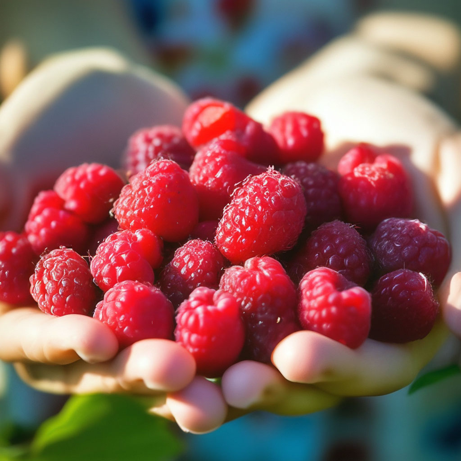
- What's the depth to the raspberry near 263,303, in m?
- 0.203 m
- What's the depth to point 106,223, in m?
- 0.255 m
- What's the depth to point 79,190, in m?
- 0.251 m
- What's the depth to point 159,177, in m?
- 0.233 m
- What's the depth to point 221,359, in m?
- 0.197 m
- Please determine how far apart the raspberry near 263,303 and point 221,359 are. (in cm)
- 1.8 cm
